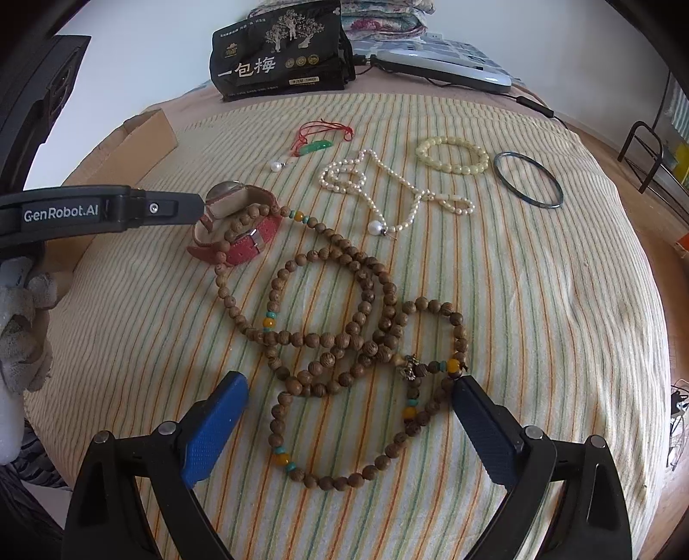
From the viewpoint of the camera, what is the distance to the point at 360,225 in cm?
15.6

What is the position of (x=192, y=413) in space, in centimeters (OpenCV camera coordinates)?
(-5.3, 3.9, 7.4)

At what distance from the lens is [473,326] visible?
0.395ft

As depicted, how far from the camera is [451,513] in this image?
81 mm

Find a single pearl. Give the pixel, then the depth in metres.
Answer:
(276, 166), 0.186 metres

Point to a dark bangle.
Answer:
(530, 181)

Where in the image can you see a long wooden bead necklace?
(340,336)

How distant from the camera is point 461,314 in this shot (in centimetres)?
12.4

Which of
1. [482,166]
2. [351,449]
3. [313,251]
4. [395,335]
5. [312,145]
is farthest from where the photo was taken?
[312,145]

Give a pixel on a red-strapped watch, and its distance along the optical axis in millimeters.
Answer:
[241,248], 141 millimeters

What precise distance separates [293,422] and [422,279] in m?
0.095

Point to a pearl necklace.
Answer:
(388, 190)

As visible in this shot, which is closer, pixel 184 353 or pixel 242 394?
pixel 242 394

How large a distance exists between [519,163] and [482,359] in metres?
0.188

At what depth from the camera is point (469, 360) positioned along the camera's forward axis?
0.113 meters

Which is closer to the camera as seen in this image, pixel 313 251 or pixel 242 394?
pixel 242 394

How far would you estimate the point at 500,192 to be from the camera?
162 millimetres

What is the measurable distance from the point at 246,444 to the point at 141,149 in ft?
1.119

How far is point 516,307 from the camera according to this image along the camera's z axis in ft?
0.399

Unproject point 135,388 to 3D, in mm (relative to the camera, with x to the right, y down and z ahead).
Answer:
(-131, 55, 119)

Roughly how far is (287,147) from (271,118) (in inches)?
3.51

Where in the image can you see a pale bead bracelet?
[452,155]

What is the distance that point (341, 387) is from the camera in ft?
0.378
